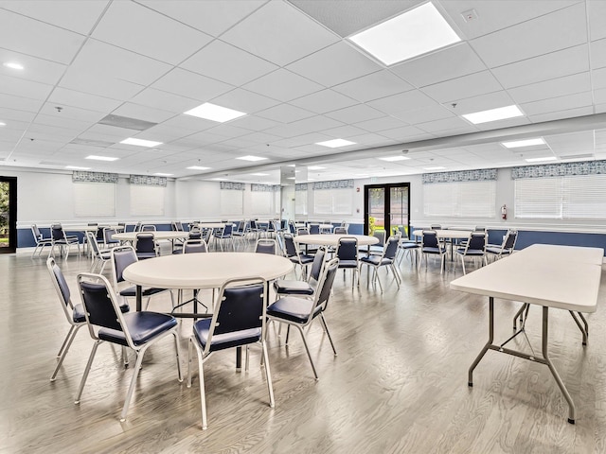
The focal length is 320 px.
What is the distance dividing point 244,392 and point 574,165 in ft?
32.8

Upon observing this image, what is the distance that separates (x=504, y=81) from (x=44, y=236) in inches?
482

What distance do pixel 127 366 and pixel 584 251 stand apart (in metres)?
4.74

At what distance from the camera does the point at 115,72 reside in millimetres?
3119

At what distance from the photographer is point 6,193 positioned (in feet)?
32.1

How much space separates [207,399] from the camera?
6.76ft

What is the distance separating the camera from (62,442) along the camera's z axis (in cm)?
167

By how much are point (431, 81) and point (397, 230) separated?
4275 mm

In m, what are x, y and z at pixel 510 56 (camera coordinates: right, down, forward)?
(1.78, -1.46, 2.78)

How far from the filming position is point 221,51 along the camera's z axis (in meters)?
2.71

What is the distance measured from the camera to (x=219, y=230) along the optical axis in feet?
35.0

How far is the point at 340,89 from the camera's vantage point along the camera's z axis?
3.55 m

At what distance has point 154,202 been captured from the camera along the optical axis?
41.3ft

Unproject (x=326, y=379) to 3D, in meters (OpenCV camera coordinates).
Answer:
(0.17, 1.10, 2.32)

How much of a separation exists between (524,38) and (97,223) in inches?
456

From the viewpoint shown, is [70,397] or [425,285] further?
[425,285]

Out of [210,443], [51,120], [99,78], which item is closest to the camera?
[210,443]

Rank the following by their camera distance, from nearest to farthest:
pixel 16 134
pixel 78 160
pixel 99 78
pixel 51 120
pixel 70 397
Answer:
pixel 70 397 < pixel 99 78 < pixel 51 120 < pixel 16 134 < pixel 78 160

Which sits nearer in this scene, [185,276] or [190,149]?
[185,276]

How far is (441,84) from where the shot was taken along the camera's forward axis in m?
3.41

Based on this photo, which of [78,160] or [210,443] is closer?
[210,443]

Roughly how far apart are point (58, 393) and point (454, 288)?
2620 millimetres

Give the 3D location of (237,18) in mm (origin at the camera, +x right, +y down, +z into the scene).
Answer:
(-453, -1437, 2232)
